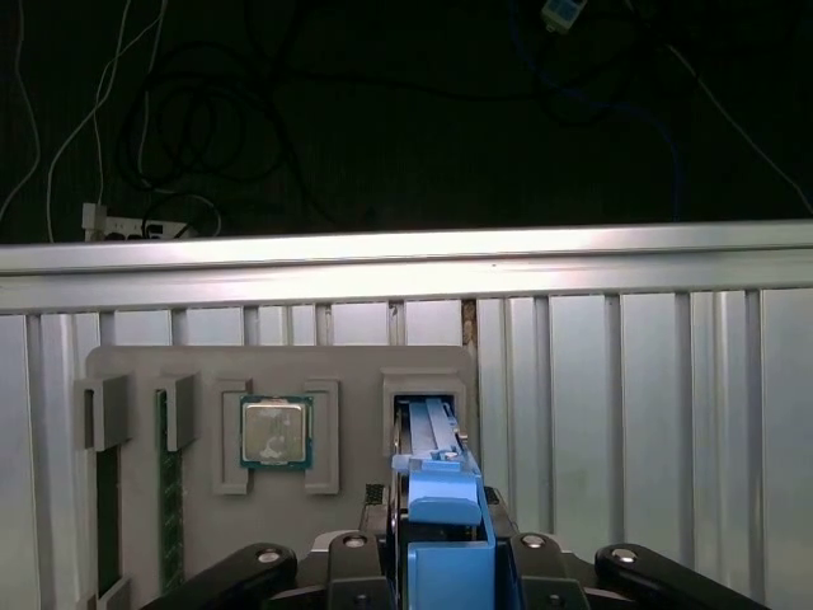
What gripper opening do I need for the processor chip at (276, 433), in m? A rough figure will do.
about 0.04 metres
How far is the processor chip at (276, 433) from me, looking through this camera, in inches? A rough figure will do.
about 10 inches
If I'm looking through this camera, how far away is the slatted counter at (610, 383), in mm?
about 280 millimetres
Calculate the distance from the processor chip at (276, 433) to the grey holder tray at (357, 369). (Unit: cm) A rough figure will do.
about 5 centimetres
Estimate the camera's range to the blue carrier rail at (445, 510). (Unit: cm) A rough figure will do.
about 12 centimetres
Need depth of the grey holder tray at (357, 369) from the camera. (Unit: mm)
about 269 millimetres
